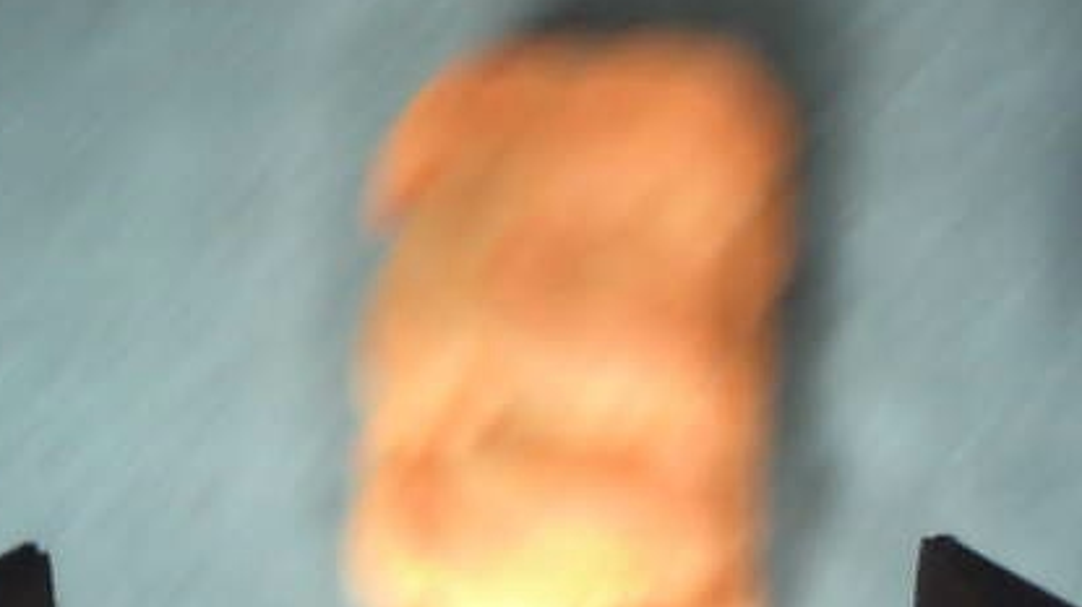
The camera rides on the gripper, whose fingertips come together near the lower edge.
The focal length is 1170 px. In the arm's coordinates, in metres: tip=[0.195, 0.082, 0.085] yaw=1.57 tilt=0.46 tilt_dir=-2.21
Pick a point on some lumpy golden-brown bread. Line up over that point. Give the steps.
Lumpy golden-brown bread: at (580, 194)
Spot straight below the gripper: (544, 532)
Gap right in the image ~ 0.001 m
Gap up in the image ~ 0.040 m
Image right, in the arm's axes = (cos(yaw), sin(yaw)) = (cos(1.57), sin(1.57)) = (0.001, 1.000)
Image up, in the arm's axes = (-sin(yaw), cos(yaw)) = (-1.000, 0.001)
Move = gap right * image right + gap up * image up = 0.001 * (0.001, 1.000) + 0.040 * (-1.000, 0.001) = (-0.040, 0.001) m
Target = tip + move = (0.195, 0.082) + (-0.040, 0.001) = (0.155, 0.083) m
Length of the move = sqrt((-0.040)**2 + 0.001**2) = 0.040 m
Already lined up (within 0.02 m)? 0.040 >= 0.02, so no
